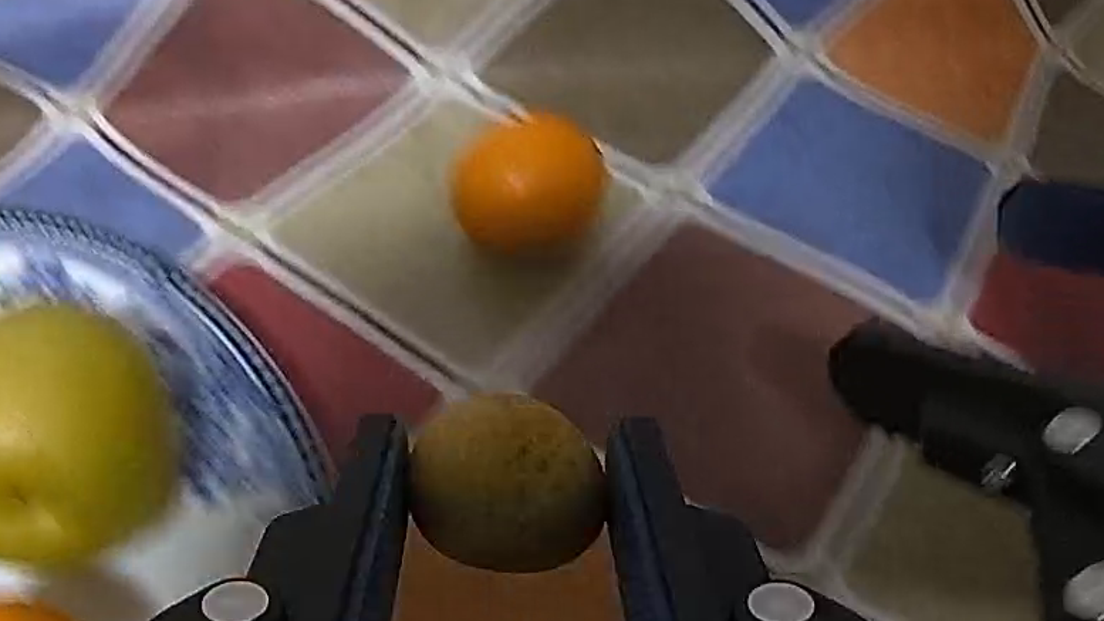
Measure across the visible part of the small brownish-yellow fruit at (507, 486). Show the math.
True size: about 2.4 cm
Edge pixels: (507, 392), (507, 573)
Apparent size = 573 - 392 = 181 px
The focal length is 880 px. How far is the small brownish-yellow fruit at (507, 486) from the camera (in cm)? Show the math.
Distance from the camera = focal length * true size / apparent size = 880 * 2.4 / 181 = 11.7 cm
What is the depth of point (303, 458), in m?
0.153
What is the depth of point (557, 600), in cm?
14.7
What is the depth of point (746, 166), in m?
0.228
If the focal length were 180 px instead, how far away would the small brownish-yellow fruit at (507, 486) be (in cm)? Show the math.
Distance from the camera = focal length * true size / apparent size = 180 * 2.4 / 181 = 2.4 cm
